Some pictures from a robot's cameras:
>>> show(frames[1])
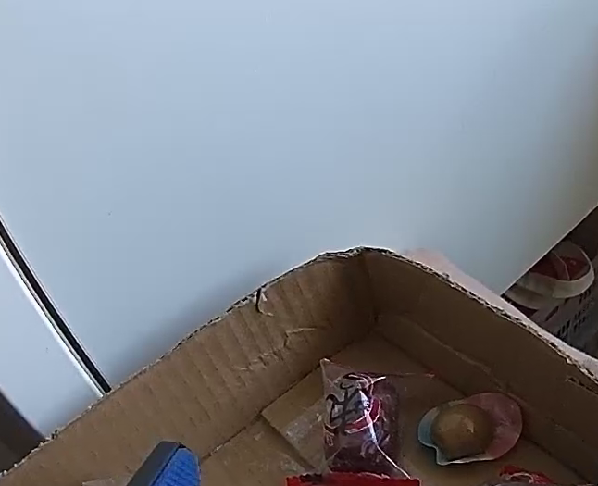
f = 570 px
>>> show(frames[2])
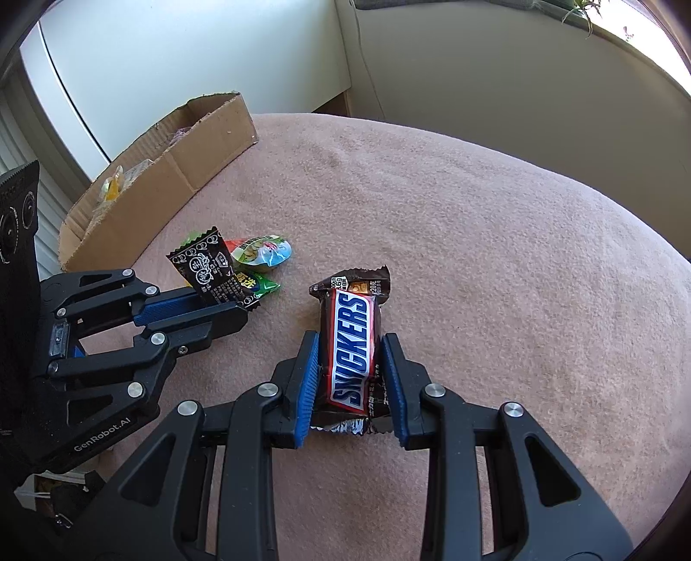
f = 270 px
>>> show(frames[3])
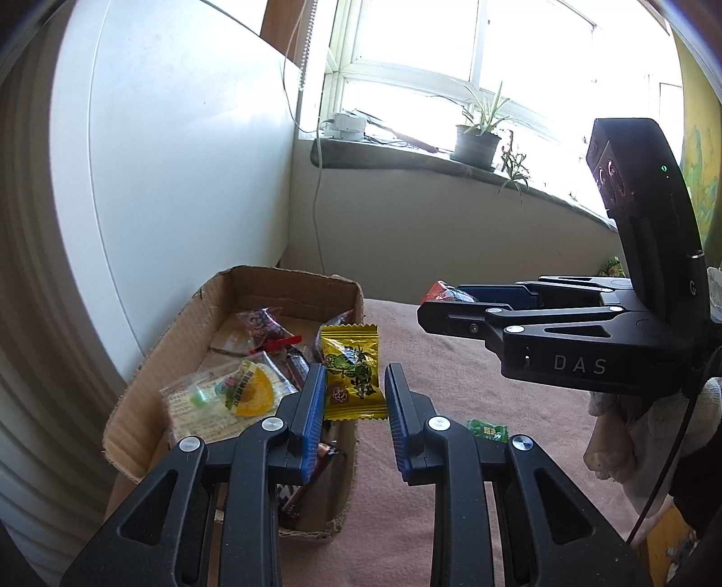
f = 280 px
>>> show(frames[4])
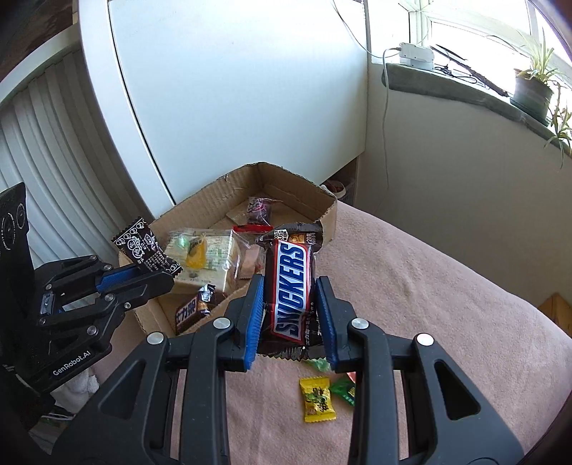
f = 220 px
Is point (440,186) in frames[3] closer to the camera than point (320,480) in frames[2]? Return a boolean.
False
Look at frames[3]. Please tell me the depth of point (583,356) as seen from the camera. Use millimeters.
66mm.
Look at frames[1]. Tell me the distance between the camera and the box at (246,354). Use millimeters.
270mm.
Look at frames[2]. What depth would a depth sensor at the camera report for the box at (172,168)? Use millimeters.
191mm.
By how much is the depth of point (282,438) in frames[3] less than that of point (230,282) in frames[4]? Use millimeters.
152mm.
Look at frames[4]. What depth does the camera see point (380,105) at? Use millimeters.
546mm.
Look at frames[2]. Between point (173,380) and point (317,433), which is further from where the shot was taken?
Point (173,380).
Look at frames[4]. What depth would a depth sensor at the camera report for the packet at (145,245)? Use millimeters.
124mm.
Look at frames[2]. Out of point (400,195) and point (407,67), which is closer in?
Point (400,195).
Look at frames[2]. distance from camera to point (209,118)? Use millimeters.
197mm.
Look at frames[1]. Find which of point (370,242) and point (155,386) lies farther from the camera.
Point (370,242).
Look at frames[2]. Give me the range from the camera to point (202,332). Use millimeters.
108mm.
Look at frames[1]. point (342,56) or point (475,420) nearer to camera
Point (475,420).
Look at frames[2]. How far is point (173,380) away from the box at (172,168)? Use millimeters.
180mm.
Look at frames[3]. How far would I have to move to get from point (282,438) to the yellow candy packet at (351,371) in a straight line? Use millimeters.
50mm.
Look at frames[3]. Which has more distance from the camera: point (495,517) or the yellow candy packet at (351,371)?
Point (495,517).
